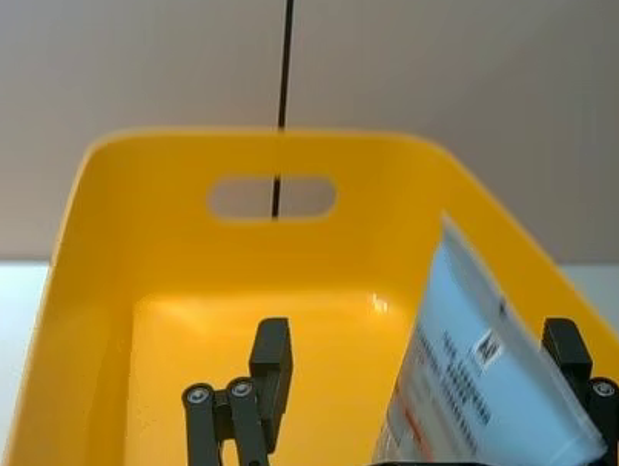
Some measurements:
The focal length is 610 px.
Is point x=315, y=276 further back in the scene than point x=175, y=153? Reply YES or NO. -> YES
How far off is point x=117, y=153 from whoever took this picture? -> 33.6 cm
Depth of point x=533, y=16 from the viewer? -> 36.7 cm
Depth reading at point x=194, y=331? -> 38.3 cm
